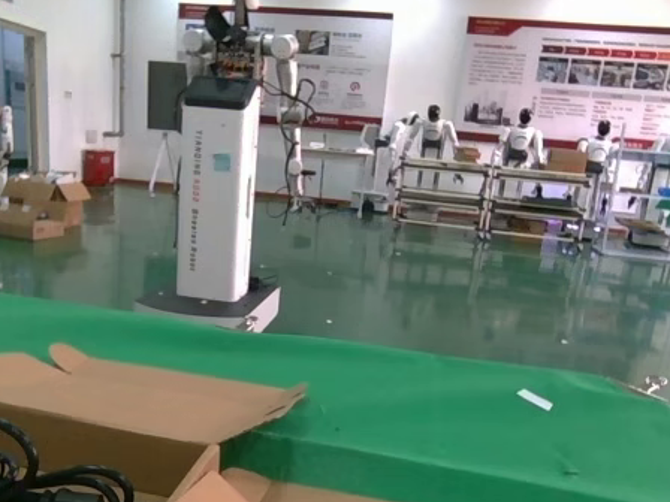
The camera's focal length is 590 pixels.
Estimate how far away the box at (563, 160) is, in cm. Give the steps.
True size: about 36.5 cm
Endpoints: (547, 158), (586, 163)
Apparent size = sqrt((586 - 547)^2 + (163 - 158)^2) = 39 px
Distance from the camera = focal length * true size / apparent size = 590 * 36.5 / 39 = 552.2 cm
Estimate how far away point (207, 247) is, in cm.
260.9
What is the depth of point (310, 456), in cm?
51.2
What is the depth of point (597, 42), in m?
5.87
